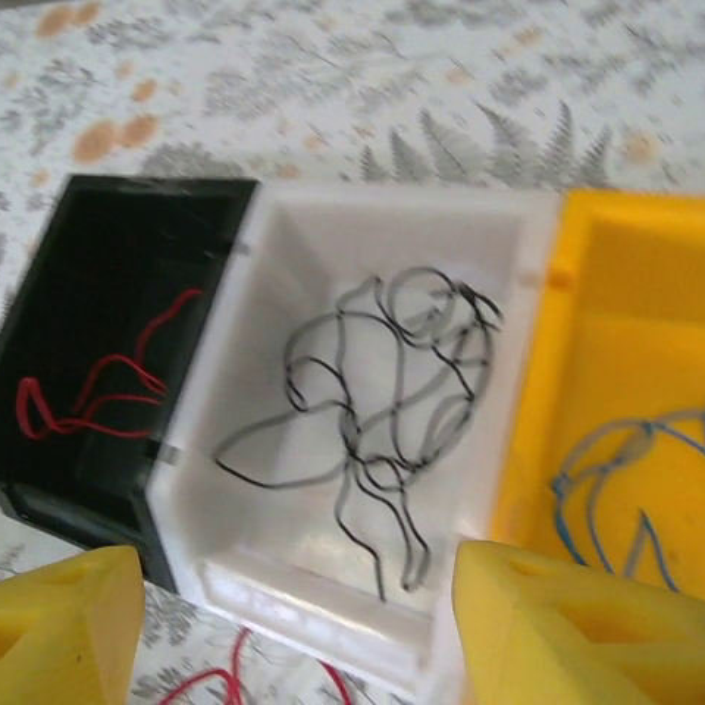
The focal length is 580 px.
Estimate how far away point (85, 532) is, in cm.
27.1
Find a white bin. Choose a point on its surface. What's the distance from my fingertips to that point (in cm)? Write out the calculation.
Where the fingertips would meet: at (298, 570), depth ≈ 9.3 cm
White bin: at (301, 223), depth ≈ 25.3 cm
Ahead = object depth − fingertip depth = 25.3 − 9.3 = 16.0 cm
Right of the fingertips ≈ 0.4 cm
Down from the fingertips ≈ -9.2 cm
Straight-line distance = √(ahead² + right² + down²) = √(16.0² + 0.4² + (-9.2)²) = 18.5 cm
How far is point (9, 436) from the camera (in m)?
0.29
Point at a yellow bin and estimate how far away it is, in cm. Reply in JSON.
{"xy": [646, 319], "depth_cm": 23.7}
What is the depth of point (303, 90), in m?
0.37
